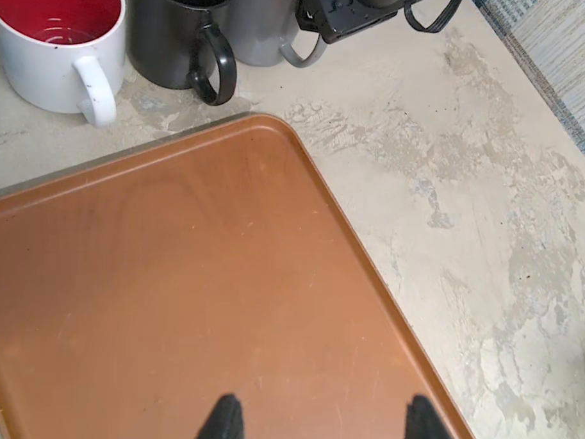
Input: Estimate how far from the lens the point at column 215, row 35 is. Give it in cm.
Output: About 33.7 cm.
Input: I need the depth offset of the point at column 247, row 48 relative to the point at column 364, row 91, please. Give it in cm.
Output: About -6.8 cm.
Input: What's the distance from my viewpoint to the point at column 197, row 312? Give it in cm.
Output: About 33.8 cm.
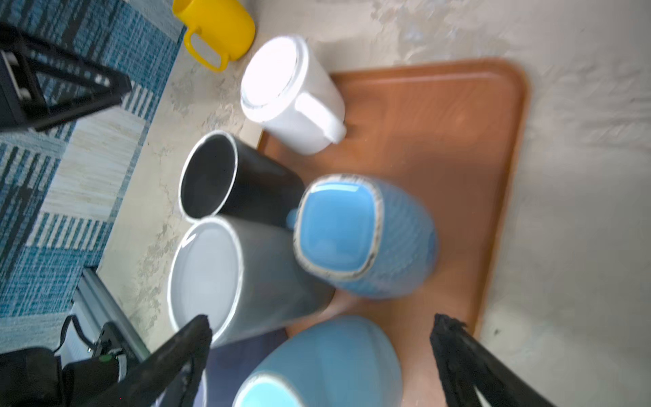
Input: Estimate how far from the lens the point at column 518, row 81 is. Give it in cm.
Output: About 17.5 cm.
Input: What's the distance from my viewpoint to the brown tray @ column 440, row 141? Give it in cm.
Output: About 20.0 cm.
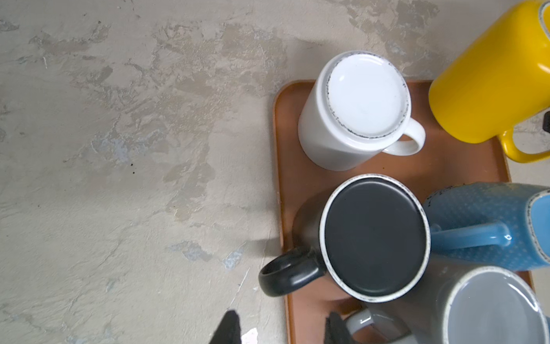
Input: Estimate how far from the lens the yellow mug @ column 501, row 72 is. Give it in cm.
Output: About 20.2 cm.
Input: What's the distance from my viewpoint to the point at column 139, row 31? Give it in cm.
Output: About 29.2 cm.
